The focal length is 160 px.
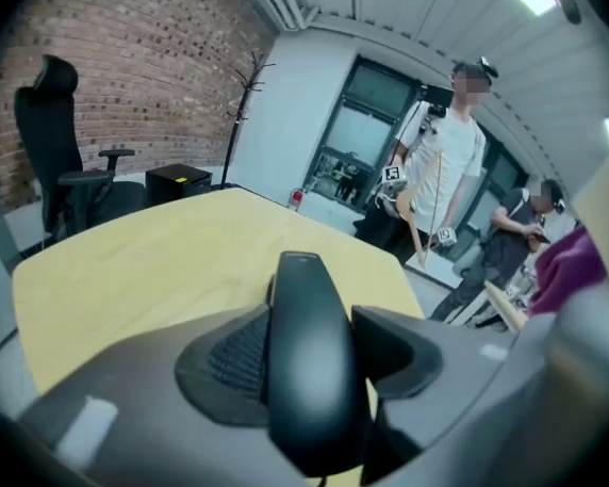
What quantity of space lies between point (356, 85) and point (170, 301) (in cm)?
284.0

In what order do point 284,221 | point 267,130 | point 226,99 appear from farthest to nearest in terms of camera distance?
point 267,130, point 226,99, point 284,221

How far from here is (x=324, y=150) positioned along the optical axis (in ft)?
6.97

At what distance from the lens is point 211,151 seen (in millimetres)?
1681

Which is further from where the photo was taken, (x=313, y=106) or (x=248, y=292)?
(x=313, y=106)

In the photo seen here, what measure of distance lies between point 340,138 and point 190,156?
1.98 metres

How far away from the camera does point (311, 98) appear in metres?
1.59

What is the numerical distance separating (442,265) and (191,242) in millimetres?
3143

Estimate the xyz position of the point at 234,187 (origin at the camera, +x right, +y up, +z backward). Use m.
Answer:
(-1.122, 0.890, -2.361)

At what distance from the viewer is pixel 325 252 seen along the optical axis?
0.37 m

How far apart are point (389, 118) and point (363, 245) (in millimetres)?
2324

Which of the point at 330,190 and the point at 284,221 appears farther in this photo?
the point at 330,190

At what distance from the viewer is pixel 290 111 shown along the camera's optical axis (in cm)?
172.1

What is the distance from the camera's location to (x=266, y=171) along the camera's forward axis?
2.15m

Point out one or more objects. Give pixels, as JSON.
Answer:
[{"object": "black handset", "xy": [300, 299]}]

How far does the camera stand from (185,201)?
12.82 inches

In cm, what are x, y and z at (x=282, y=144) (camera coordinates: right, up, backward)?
(-30.5, 134.3, -194.0)

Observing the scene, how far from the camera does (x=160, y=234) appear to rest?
0.704 ft
